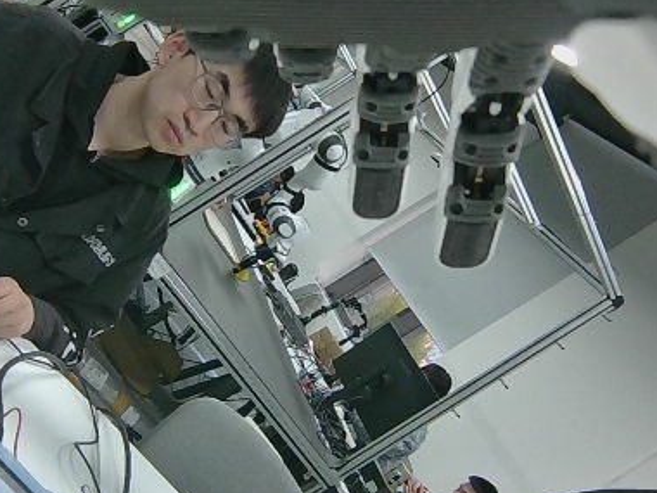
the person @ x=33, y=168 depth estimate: 120 centimeters
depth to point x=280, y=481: 145 centimeters
